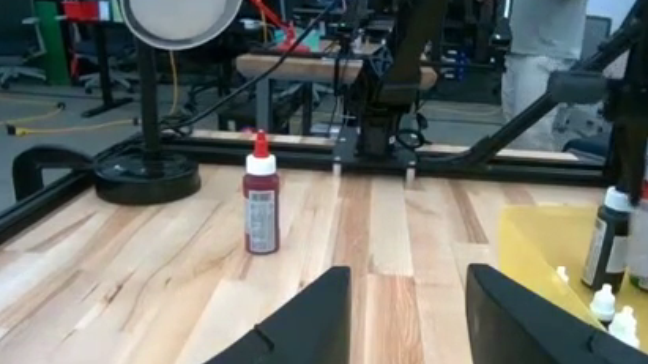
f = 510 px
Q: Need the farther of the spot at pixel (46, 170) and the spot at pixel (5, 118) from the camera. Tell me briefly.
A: The more distant is the spot at pixel (5, 118).
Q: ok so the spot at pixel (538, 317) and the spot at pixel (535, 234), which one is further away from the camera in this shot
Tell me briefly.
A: The spot at pixel (535, 234) is the farther one.
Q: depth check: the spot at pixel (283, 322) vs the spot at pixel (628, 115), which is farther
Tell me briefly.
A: The spot at pixel (628, 115) sits farther back.
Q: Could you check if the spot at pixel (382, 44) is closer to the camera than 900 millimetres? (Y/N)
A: Y
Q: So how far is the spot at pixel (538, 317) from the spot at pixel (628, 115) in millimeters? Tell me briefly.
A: Close to 334 millimetres.
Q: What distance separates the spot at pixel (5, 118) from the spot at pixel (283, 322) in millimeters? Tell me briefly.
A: They're about 4159 millimetres apart.
